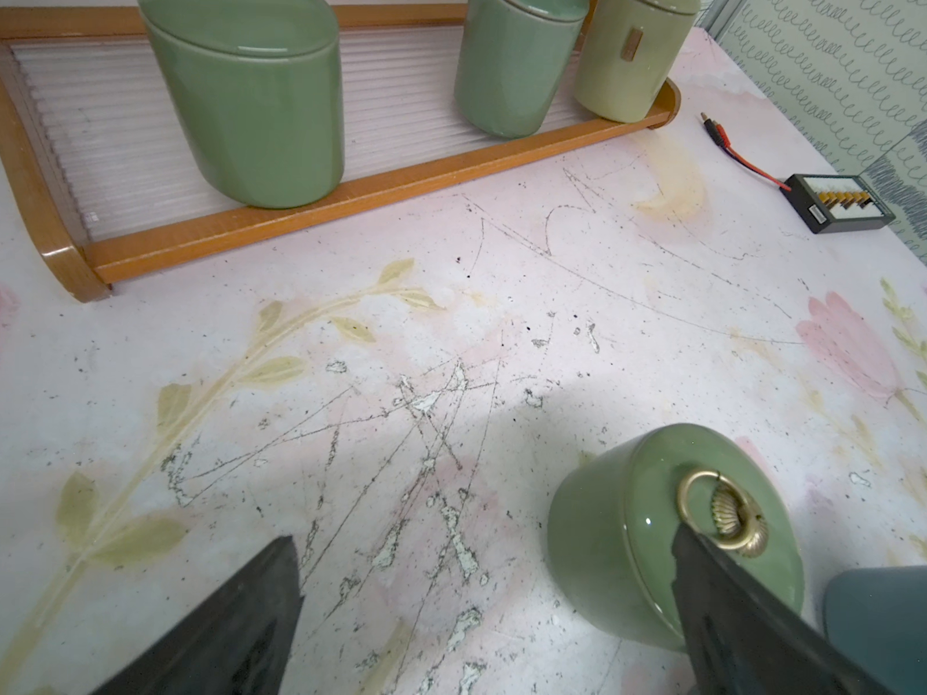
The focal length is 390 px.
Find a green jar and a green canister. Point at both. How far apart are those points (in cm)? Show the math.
Green jar: pixel (248, 56), depth: about 15.2 cm
Green canister: pixel (680, 474), depth: about 13.9 cm
Difference across the image: about 22.0 cm
Depth difference = 15.2 - 13.9 = 1.3 cm
Total distance = sqrt(difference across the image^2 + depth difference^2) = sqrt(22.0^2 + 1.3^2) = 22.0 cm
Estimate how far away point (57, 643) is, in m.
0.134
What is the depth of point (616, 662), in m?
0.182
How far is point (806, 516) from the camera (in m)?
0.252
